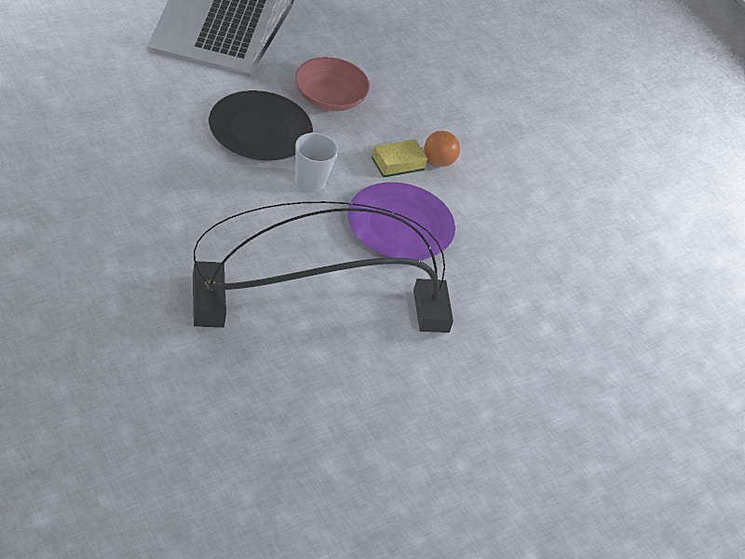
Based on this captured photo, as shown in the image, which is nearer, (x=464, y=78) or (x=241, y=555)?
(x=241, y=555)

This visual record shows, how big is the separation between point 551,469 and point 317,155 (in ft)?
2.730

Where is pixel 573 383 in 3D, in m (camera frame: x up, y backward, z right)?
(-0.196, -2.928, 0.378)

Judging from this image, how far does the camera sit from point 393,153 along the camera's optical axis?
3232 mm

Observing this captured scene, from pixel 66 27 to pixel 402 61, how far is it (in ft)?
2.449

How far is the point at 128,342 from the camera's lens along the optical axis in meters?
2.808

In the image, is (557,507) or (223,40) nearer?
(557,507)

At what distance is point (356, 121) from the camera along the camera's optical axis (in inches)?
131.30

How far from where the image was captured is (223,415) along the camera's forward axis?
2.731 metres

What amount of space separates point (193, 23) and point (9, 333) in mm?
976

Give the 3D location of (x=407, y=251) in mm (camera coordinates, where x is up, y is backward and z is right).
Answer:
(56, -3079, 69)

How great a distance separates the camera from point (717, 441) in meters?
2.892

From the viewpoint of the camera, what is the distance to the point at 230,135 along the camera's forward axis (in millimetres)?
3224

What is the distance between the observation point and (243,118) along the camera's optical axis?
10.734 ft

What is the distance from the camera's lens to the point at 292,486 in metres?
2.654

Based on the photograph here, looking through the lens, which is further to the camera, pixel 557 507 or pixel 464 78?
pixel 464 78

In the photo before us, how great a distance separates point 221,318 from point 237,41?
833 mm

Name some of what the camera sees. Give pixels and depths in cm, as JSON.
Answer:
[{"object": "bowl", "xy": [331, 83], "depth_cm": 340.1}, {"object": "cup", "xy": [314, 160], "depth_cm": 308.3}]
